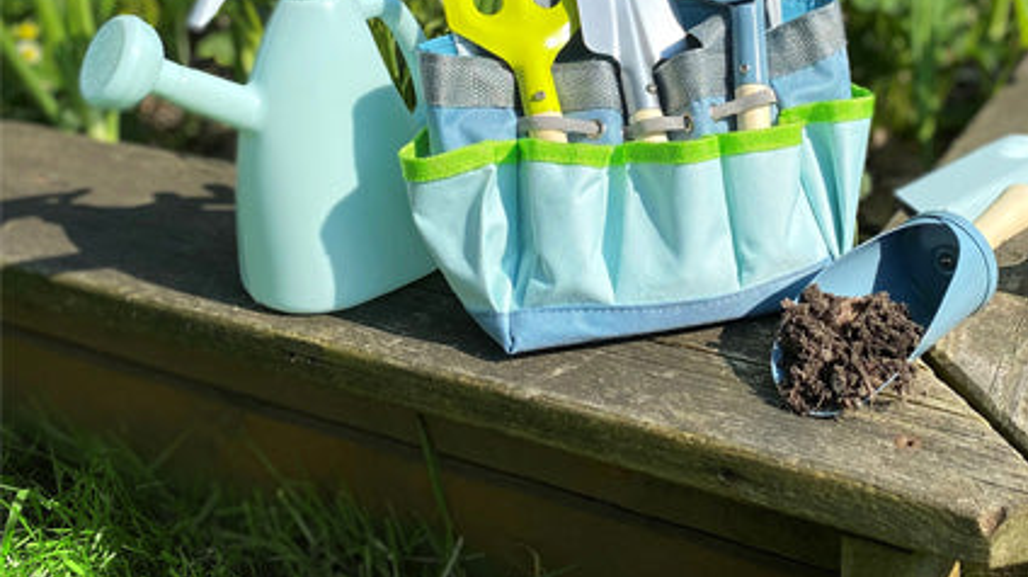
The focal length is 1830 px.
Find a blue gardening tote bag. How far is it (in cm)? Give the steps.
Location: (631, 192)
Endpoints: (418, 226), (864, 149)
Apparent size = √((864 − 418)² + (226 − 149)²) = 453 px
Actual size ≈ 23.7 cm
Depth = focal length × actual size / apparent size = 1830 × 23.7 / 453 = 95.7 cm
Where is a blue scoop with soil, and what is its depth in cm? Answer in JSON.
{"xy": [883, 289], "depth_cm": 97.1}
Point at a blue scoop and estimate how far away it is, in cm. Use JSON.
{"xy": [932, 265], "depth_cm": 96.4}
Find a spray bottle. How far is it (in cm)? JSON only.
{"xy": [294, 100], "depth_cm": 98.1}
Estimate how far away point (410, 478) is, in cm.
113.3
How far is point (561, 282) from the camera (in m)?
0.950
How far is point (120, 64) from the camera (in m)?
0.920
